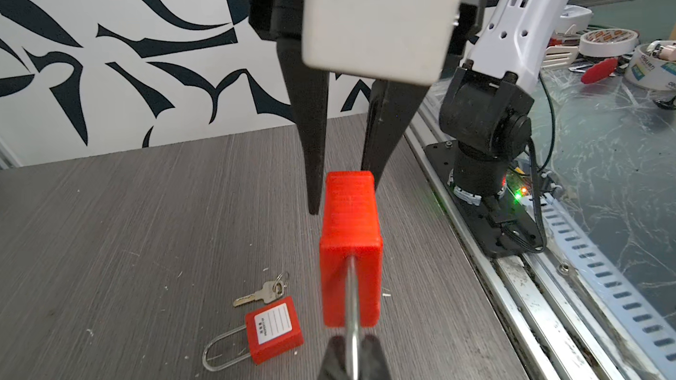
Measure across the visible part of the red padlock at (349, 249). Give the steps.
Real span ~ 2.0 cm
Edges: (319, 249), (383, 249)
Span in the image = 383 - 319 = 64 px
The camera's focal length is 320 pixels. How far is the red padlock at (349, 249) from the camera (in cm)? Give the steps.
Distance = focal length * real span / span in the image = 320 * 2.0 / 64 = 10.0 cm
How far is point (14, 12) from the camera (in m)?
0.485
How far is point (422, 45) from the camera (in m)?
0.065
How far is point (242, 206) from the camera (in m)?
0.441
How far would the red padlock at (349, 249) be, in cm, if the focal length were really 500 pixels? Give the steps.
Distance = focal length * real span / span in the image = 500 * 2.0 / 64 = 15.6 cm
